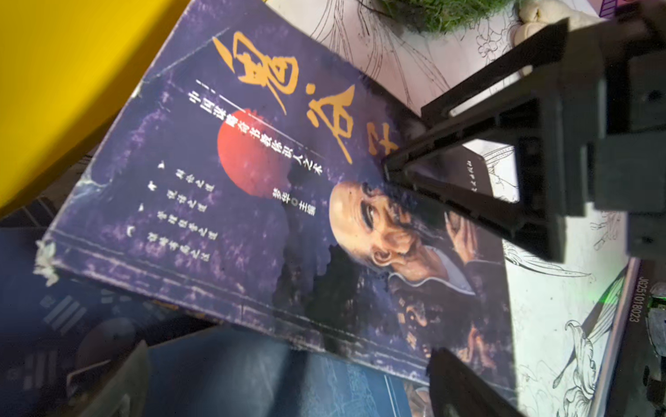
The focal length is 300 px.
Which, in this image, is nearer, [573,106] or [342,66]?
[573,106]

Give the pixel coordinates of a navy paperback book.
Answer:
(245,410)

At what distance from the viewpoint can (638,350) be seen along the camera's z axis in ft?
0.956

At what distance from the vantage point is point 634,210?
4.63 inches

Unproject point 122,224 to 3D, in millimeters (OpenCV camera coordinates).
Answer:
(-70, 5, 90)

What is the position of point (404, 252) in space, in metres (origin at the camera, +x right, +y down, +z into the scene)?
(0.035, 0.021, 0.165)

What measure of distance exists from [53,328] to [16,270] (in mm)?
24

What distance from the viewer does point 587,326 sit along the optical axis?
0.921 feet

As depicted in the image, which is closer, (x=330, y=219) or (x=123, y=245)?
(x=123, y=245)

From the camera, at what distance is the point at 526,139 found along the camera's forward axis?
12.2 cm

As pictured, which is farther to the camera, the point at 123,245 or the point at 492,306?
the point at 492,306

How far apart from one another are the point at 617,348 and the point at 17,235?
412mm

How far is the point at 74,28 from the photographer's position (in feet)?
0.405

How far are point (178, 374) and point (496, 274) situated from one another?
0.188 meters

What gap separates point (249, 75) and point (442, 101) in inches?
5.20

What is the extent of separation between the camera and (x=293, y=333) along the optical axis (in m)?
0.118

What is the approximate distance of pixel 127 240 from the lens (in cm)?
9.0

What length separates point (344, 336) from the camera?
0.132 meters
